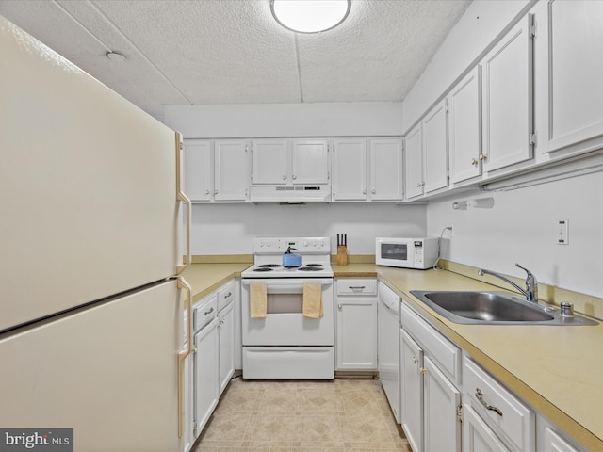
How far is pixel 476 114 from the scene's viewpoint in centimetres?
157

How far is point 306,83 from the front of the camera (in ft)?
8.39

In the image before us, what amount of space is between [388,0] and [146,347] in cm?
197

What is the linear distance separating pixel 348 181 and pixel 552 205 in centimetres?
170

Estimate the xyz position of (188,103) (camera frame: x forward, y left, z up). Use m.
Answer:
(2.96, 1.11, 1.21)

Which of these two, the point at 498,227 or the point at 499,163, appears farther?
the point at 498,227

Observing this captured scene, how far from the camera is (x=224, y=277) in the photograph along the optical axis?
7.49 feet

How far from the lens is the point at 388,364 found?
83.0 inches

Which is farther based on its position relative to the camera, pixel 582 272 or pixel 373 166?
pixel 373 166

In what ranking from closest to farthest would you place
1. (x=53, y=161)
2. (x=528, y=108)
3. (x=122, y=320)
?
1. (x=53, y=161)
2. (x=122, y=320)
3. (x=528, y=108)

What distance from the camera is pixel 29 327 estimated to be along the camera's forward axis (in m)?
0.53

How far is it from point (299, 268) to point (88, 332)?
2.16 metres

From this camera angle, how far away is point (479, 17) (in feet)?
5.06

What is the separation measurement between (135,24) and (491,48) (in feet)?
6.49

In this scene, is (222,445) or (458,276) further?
(458,276)

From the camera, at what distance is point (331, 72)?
93.2 inches

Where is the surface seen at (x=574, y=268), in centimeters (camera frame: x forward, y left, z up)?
(130, -119, -19)

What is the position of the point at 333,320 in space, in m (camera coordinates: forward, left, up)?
(2.52, -0.27, -0.80)

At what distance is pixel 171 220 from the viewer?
1.03 meters

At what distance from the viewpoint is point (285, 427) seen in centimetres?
194

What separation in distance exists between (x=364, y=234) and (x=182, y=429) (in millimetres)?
2426

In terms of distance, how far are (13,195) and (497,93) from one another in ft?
5.70

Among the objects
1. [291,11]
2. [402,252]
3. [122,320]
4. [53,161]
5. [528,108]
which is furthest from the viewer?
[402,252]
